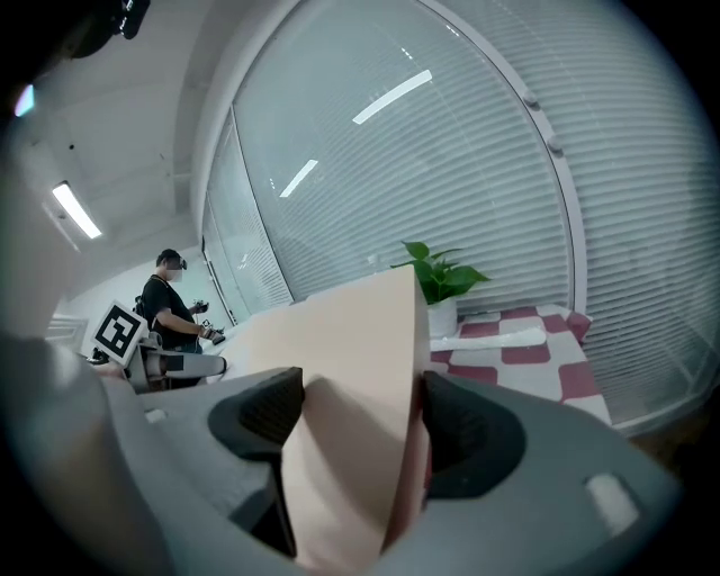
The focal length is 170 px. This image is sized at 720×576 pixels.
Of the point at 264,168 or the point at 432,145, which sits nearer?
the point at 432,145

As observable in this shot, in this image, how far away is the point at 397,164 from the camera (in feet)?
1.221

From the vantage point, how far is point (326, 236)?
1.962ft

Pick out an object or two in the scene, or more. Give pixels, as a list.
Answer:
- folder (354, 372)

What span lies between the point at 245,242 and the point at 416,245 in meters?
1.179

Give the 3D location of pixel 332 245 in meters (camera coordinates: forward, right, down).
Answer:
(0.600, -0.105, -0.148)

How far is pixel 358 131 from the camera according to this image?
384 millimetres

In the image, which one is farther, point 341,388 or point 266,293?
point 266,293

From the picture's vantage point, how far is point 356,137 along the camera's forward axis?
39.6 centimetres

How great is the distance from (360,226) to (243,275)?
129.5 cm

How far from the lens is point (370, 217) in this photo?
47.4cm

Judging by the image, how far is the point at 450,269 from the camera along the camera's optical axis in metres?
0.317

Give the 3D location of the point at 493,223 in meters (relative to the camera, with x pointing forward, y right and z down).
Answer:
(0.305, 0.289, -0.139)

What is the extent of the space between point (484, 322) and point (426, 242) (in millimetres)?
239

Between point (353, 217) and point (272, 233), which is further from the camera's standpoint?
point (272, 233)

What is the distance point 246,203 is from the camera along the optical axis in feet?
2.824

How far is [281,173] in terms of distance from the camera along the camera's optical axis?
2.014ft

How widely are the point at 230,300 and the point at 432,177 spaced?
2803 mm
